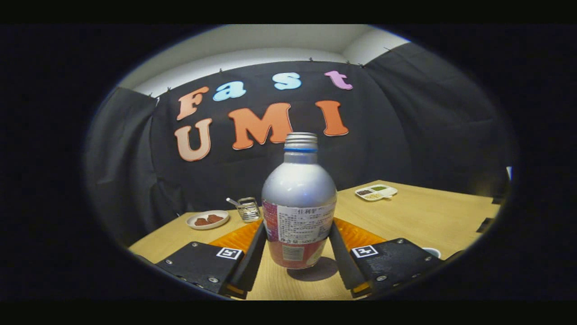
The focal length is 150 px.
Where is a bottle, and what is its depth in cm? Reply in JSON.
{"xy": [298, 203], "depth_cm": 10.3}
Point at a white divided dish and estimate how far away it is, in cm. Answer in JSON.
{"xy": [376, 192], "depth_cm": 59.9}
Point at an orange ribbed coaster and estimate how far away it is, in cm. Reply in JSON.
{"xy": [360, 234], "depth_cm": 9.9}
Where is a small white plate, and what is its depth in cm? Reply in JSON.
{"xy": [208, 220], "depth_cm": 60.2}
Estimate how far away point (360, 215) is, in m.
0.461
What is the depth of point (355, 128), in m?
0.938
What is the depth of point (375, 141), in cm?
93.9
